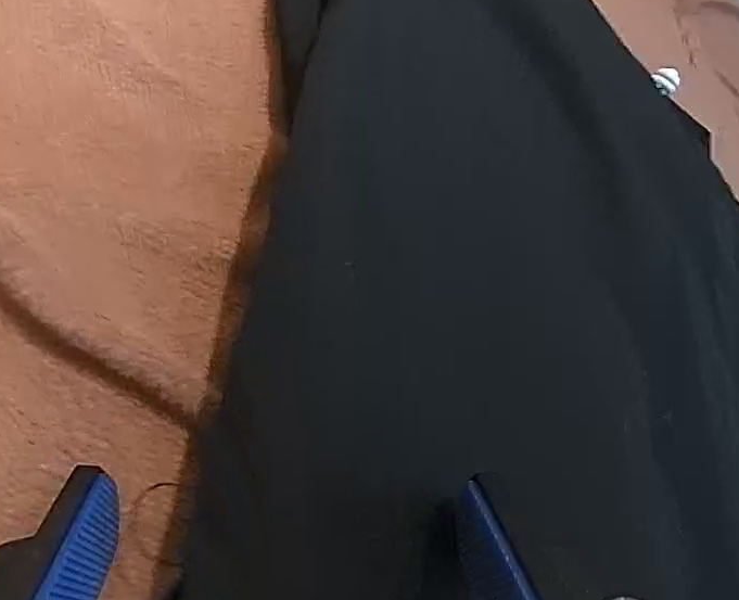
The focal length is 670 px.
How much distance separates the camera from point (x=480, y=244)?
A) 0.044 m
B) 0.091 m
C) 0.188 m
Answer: C
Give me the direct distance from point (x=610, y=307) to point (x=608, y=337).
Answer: 0.014 m.
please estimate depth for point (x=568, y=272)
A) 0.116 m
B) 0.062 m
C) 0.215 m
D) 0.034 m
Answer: C
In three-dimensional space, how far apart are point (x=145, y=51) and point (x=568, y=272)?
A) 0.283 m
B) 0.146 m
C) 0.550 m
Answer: B
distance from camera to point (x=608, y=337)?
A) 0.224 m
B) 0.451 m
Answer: A
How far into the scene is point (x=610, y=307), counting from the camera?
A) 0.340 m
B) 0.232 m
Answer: B
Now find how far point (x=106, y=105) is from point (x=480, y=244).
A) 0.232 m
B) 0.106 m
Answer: B
